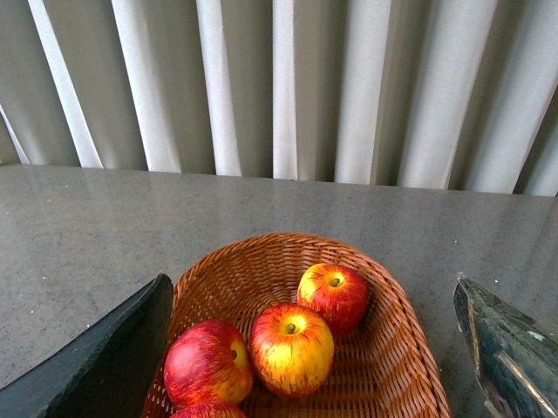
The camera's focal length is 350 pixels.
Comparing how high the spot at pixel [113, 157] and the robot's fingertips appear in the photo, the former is higher.
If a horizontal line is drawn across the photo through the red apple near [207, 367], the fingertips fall above it.
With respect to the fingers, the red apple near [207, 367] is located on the left.
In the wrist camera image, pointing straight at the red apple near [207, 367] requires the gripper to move down.
